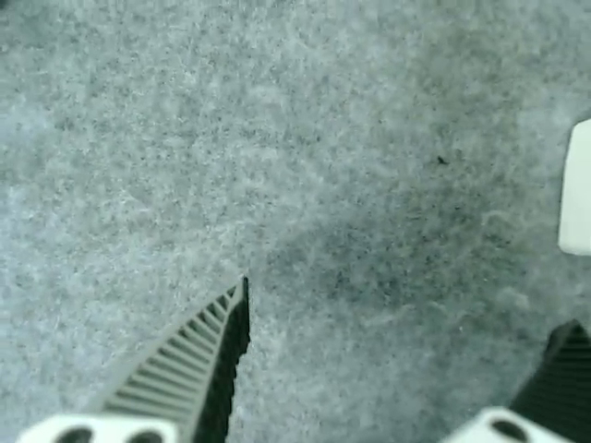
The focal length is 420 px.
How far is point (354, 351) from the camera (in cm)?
15.8
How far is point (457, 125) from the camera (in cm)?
15.8
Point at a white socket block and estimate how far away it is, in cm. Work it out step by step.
Pixel: (575, 216)
Opposite edges: (574, 126), (574, 254)
Span in pixels = 254 − 126 = 128 px
Actual span ≈ 4.8 cm
Distance from the camera = focal length × actual span / span in pixels = 420 × 4.8 / 128 = 15.8 cm
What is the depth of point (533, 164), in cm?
15.9
